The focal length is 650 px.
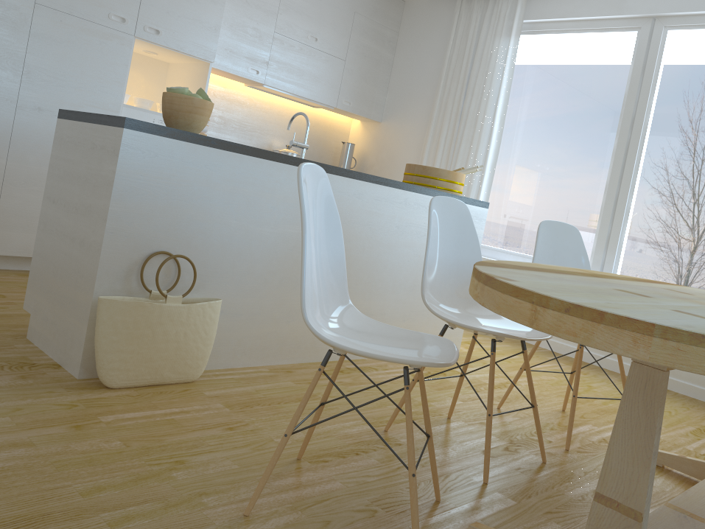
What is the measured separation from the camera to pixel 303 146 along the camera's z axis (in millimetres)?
2937

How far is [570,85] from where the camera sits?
4.87m

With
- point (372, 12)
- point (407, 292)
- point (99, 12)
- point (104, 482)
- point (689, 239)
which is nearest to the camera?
point (104, 482)

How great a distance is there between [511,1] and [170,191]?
148 inches

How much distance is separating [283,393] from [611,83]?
11.4ft

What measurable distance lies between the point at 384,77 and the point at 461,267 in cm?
379

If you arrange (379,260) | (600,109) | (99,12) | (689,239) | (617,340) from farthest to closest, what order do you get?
(600,109)
(689,239)
(99,12)
(379,260)
(617,340)

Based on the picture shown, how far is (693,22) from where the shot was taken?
4244 millimetres

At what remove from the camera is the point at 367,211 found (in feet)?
10.7

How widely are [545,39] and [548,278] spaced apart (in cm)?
399

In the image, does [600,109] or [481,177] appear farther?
[481,177]

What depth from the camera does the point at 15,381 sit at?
2.25m

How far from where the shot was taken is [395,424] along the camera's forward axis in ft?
8.39

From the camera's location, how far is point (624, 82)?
4.58 metres

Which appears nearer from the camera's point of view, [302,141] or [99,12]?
[99,12]

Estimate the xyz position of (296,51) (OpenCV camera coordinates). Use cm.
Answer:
(-46, -173, 519)

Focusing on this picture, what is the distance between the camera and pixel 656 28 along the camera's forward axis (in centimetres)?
441

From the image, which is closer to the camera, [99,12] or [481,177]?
[99,12]

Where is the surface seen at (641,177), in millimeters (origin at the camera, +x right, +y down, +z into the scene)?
(2010, -607, 4477)

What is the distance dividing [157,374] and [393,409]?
95cm

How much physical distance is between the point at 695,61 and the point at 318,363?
325cm

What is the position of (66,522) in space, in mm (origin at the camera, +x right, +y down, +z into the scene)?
(-634, 571, 1503)

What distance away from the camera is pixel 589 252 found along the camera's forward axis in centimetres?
471
